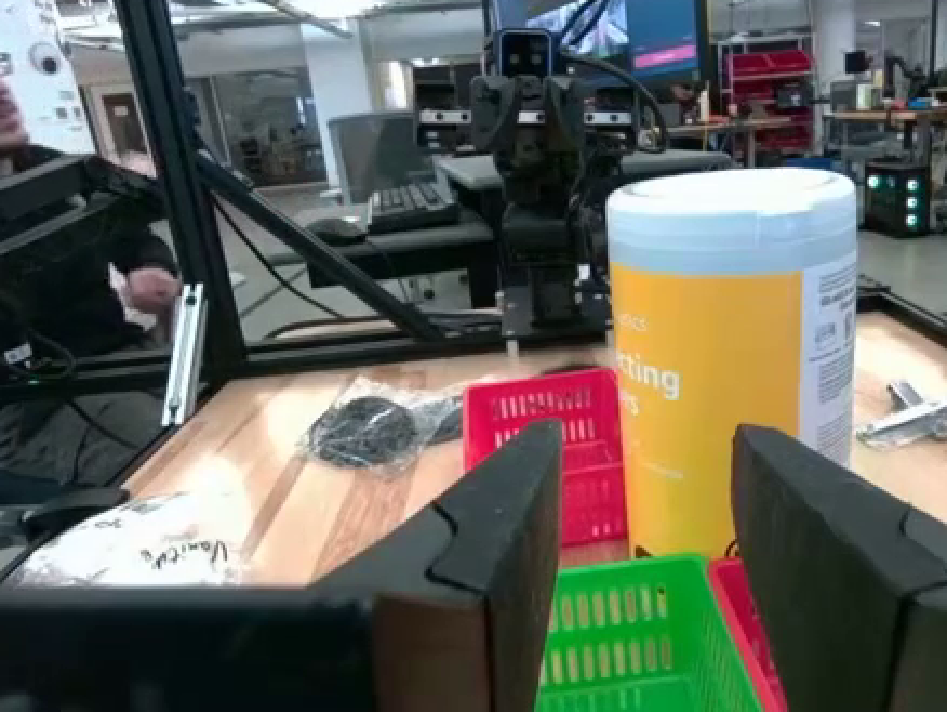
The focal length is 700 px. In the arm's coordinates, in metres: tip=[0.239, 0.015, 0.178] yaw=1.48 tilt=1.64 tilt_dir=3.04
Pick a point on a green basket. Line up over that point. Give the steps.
Green basket: at (638, 656)
Spot straight below the gripper: below the picture
Error right in the picture: about 0.002 m
Error up in the picture: about 0.161 m
Picture right, in the arm's axes = (cos(yaw), sin(yaw)) = (cos(1.48), sin(1.48)) = (0.091, 0.996)
Picture up, in the arm's axes = (-sin(yaw), cos(yaw)) = (-0.996, 0.091)
Move = error right * picture right + error up * picture up = 0.002 * (0.091, 0.996) + 0.161 * (-0.996, 0.091) = (-0.160, 0.017) m
Goal = tip + move = (0.239, 0.015) + (-0.160, 0.017) = (0.079, 0.032) m
Length of the move = sqrt((-0.160)^2 + 0.017^2) = 0.161 m
Lined up already (within 0.02 m)? 0.161 >= 0.02, so no
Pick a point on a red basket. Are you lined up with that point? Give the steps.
Red basket: at (571, 397)
Spot straight below the gripper: below the picture
Error right in the picture: about -0.028 m
Error up in the picture: about 0.405 m
Picture right, in the arm's axes = (cos(yaw), sin(yaw)) = (cos(1.48), sin(1.48)) = (0.091, 0.996)
Picture up, in the arm's axes = (-sin(yaw), cos(yaw)) = (-0.996, 0.091)
Move = error right * picture right + error up * picture up = -0.028 * (0.091, 0.996) + 0.405 * (-0.996, 0.091) = (-0.406, 0.009) m
Goal = tip + move = (0.239, 0.015) + (-0.406, 0.009) = (-0.167, 0.024) m
Length of the move = sqrt((-0.406)^2 + 0.009^2) = 0.406 m
Lined up (within 0.02 m)? 0.406 >= 0.02, so no
